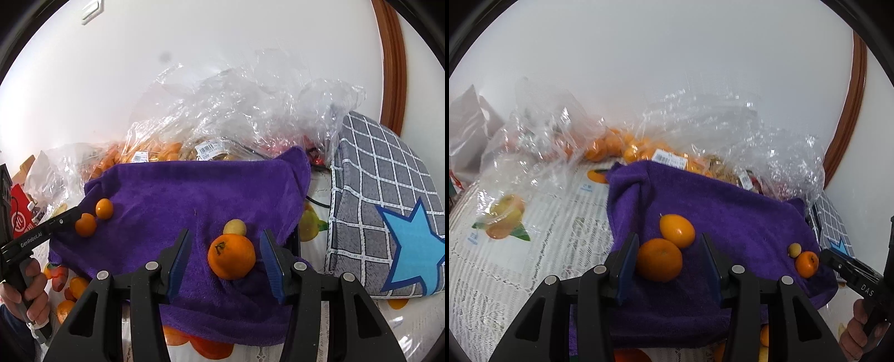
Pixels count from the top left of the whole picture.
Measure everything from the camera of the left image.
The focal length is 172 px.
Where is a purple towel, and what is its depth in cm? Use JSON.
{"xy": [194, 189], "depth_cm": 25.5}
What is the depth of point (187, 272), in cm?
15.6
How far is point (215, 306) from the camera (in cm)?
12.2
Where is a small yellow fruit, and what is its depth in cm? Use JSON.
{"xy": [234, 227], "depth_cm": 17.1}
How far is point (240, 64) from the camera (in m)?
0.300
